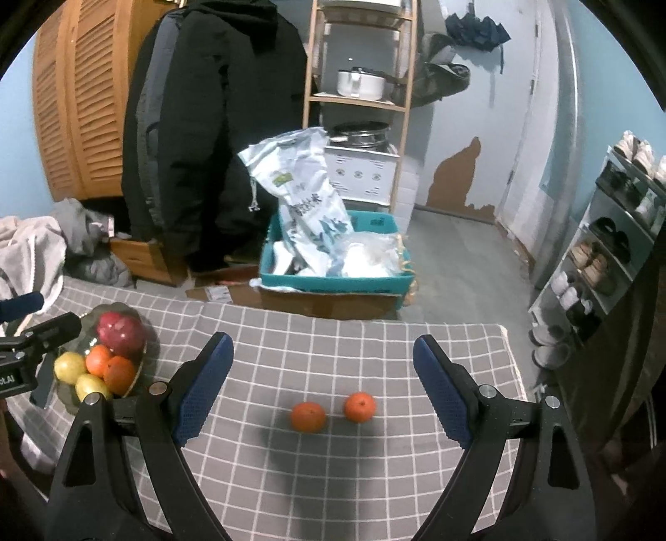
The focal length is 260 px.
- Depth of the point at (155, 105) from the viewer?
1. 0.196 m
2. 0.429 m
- 2
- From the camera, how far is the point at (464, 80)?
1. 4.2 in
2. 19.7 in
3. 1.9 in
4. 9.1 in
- 2
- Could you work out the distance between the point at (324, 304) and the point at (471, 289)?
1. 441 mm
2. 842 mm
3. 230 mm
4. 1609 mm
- 2
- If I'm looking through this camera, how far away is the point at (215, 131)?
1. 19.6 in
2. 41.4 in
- 1
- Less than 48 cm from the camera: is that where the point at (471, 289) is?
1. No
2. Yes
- 1
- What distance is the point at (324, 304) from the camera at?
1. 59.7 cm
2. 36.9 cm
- 1
